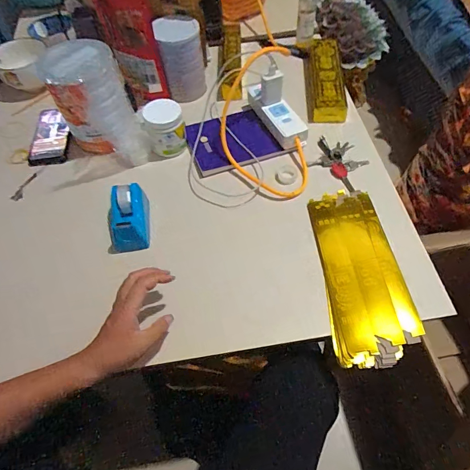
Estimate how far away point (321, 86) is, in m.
0.781
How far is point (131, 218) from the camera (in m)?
0.568
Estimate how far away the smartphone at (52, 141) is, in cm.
74.4
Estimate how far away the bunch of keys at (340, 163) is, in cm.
68.7
